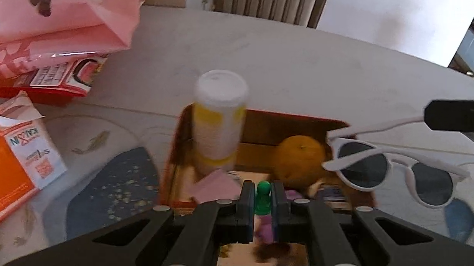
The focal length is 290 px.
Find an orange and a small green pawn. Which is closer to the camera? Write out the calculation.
Orange: at (299, 155), depth: about 26.5 cm
Small green pawn: at (263, 189), depth: about 14.5 cm
Depths: 14.5 < 26.5
Answer: small green pawn
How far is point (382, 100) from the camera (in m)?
0.46
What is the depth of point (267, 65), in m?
0.46
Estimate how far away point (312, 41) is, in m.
0.55
